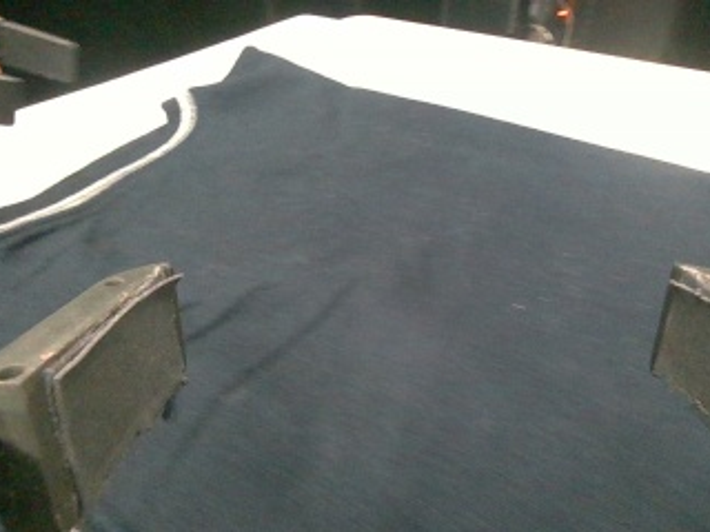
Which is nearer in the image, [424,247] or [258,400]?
[258,400]

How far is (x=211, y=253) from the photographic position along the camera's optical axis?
0.241 m

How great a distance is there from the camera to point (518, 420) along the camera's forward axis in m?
0.159

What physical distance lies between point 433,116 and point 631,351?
20.9cm

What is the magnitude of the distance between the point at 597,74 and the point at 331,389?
37.4 cm

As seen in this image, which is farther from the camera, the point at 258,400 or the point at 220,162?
the point at 220,162

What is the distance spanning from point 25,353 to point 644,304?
0.680 feet

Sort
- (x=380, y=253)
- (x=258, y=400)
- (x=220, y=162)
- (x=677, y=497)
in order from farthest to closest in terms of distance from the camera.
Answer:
(x=220, y=162) > (x=380, y=253) > (x=258, y=400) > (x=677, y=497)

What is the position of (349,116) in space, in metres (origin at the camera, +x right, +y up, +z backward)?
(-0.003, 0.107, -0.345)

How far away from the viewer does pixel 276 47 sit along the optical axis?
509 mm

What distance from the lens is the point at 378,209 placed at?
0.261 metres

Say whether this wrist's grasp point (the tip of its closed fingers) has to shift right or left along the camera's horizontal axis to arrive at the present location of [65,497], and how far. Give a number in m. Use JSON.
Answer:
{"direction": "left", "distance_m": 0.051}

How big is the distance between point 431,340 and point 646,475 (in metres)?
0.082

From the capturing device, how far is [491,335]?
188mm

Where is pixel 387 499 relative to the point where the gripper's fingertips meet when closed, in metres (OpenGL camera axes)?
(-0.004, -0.064, -0.032)

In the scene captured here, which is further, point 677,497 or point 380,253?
point 380,253

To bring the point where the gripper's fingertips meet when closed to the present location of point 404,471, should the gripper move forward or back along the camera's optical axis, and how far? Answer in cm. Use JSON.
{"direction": "forward", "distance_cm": 3.8}

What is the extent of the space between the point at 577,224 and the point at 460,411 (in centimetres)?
12.6

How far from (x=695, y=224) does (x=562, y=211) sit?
0.061 m

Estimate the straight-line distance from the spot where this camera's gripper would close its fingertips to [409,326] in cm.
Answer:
8.5

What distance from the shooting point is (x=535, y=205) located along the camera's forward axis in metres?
0.250

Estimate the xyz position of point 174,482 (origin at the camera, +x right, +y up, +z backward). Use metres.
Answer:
(-0.056, -0.068, -0.153)

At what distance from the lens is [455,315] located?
198mm

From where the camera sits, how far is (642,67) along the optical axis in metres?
0.451

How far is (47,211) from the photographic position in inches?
10.71

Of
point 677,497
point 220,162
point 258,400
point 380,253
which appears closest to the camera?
point 677,497

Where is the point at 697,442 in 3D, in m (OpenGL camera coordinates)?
(0.108, -0.056, -0.146)
